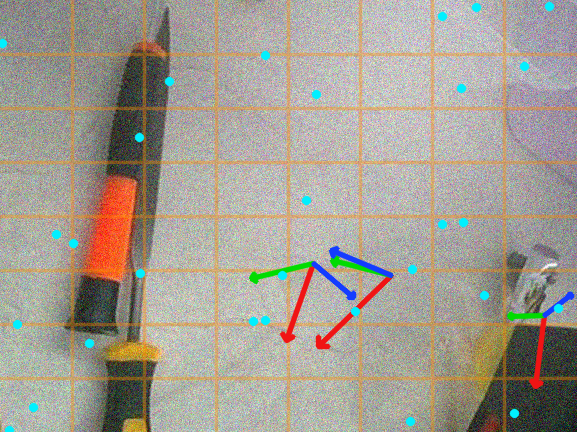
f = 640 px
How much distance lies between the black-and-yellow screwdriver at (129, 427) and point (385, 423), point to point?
12.1 centimeters
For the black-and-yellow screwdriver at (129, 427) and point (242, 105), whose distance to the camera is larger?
Point (242, 105)
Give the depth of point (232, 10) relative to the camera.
23.9 centimeters
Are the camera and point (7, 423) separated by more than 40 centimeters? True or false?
False
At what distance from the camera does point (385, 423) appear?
27.6 centimeters
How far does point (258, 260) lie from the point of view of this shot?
24.2 centimeters
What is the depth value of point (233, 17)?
23.9 centimeters
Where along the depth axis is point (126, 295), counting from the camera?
21.0 centimeters
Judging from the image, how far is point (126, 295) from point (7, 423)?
4.9 centimeters
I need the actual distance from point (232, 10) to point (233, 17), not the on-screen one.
0.3 centimeters
